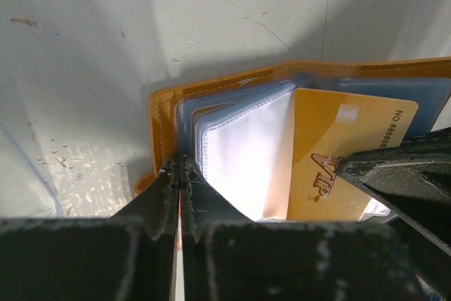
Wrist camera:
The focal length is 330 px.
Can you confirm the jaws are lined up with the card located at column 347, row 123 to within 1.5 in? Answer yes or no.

No.

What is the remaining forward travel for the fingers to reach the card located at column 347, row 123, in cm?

Roughly 1.6 cm ahead of the tips.

